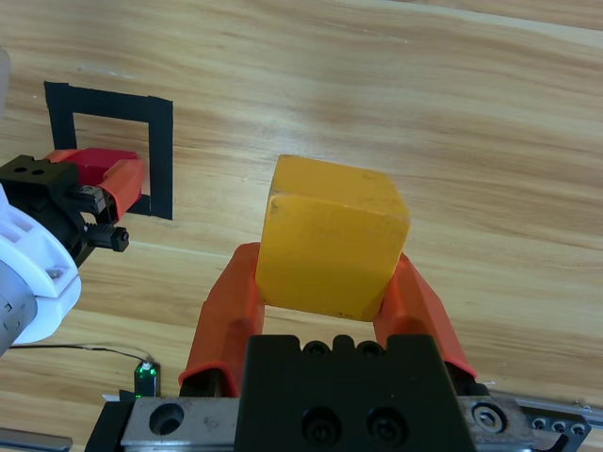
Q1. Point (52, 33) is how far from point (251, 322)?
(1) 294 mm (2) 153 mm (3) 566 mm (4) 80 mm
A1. (1)

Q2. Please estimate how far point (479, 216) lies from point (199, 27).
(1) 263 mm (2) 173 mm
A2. (1)

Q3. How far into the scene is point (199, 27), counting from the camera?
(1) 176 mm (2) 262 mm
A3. (2)

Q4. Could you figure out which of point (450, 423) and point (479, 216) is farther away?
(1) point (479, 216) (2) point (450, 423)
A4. (1)

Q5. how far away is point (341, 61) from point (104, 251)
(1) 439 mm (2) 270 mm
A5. (2)

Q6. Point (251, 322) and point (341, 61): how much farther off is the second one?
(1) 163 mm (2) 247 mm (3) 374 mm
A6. (1)

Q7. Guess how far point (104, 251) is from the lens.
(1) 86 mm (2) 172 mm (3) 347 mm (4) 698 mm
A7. (3)

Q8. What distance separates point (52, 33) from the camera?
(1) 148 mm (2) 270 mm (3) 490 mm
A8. (2)

